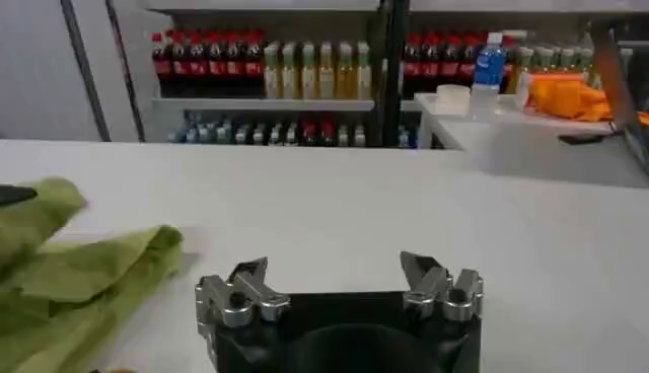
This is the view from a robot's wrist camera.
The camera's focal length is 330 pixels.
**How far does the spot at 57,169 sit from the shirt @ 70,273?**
approximately 34.5 centimeters

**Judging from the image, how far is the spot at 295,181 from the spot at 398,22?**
approximately 82.6 centimeters

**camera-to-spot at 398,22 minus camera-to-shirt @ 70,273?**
approximately 77.5 centimeters

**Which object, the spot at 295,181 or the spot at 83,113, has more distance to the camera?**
the spot at 83,113

